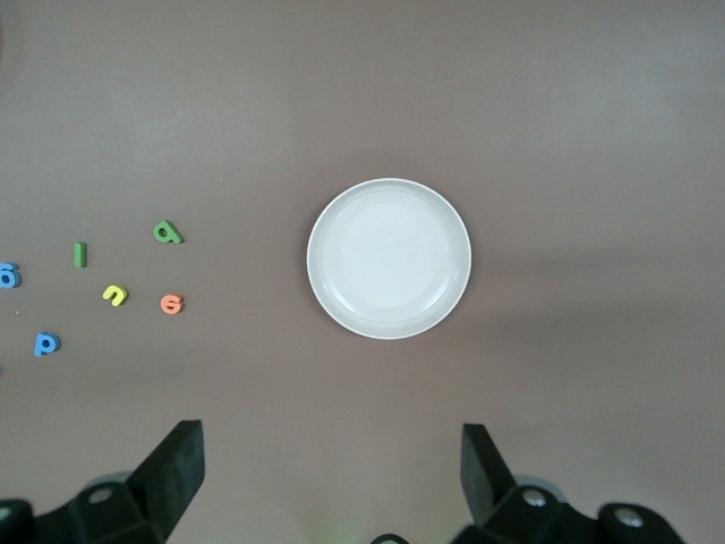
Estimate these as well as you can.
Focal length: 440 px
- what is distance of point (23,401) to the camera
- 598 mm
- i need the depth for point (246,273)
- 558 mm
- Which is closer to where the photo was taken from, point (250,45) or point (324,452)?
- point (250,45)
